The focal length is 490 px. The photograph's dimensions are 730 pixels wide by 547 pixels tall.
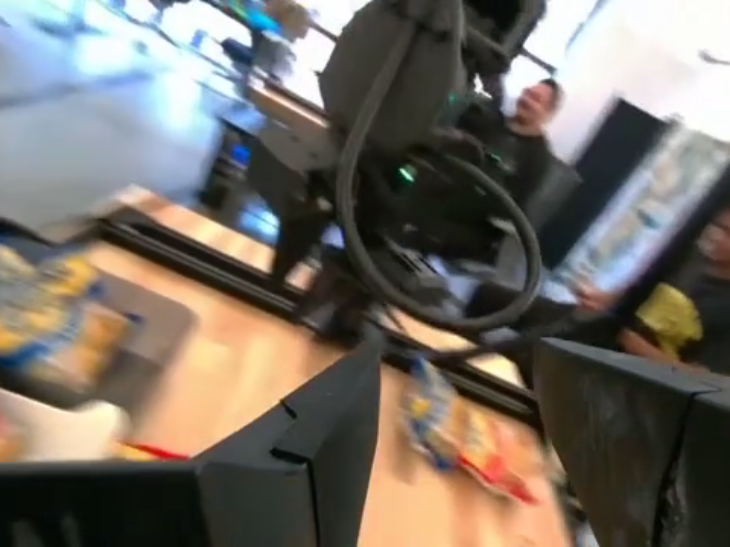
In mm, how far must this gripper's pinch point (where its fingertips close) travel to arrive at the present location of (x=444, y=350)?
730

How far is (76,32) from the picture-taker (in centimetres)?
394.2

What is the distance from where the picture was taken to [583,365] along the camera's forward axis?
0.084 m

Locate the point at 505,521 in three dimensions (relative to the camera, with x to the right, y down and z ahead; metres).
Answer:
(0.181, 0.319, 0.611)

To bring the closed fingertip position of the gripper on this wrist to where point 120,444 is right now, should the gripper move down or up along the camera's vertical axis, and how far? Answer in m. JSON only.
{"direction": "down", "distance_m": 0.127}

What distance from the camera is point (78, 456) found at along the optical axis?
1.369 feet

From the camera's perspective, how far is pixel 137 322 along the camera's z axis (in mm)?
569

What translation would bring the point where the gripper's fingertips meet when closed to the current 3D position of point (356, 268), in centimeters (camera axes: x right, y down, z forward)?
(-2.5, -2.3, 19.0)

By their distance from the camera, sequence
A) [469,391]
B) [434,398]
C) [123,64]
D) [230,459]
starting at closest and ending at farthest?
1. [230,459]
2. [434,398]
3. [469,391]
4. [123,64]

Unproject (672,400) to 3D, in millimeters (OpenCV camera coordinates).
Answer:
(40, 16, 60)

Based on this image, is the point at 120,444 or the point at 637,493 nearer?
the point at 637,493

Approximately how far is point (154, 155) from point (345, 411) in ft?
10.435

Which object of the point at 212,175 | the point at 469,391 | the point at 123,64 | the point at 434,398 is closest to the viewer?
the point at 434,398

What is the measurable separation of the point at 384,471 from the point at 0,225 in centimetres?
51.3

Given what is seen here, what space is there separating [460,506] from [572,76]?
420.4cm

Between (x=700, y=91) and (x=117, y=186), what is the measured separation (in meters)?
4.034

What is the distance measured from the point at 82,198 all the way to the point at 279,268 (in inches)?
87.84

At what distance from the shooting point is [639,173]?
3.450 meters

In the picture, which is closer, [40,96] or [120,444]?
[120,444]

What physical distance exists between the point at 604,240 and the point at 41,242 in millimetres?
3763

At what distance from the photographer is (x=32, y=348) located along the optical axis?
45.8 centimetres

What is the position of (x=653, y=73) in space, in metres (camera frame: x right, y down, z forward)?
(2.289, -1.593, 3.701)

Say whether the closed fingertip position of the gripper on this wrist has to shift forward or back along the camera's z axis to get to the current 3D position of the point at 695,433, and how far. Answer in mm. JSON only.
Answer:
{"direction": "back", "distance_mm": 52}

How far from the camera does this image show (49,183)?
2.229 metres

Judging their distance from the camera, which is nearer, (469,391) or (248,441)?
(248,441)

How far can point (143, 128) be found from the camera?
10.523ft

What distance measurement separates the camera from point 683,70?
11.852 feet
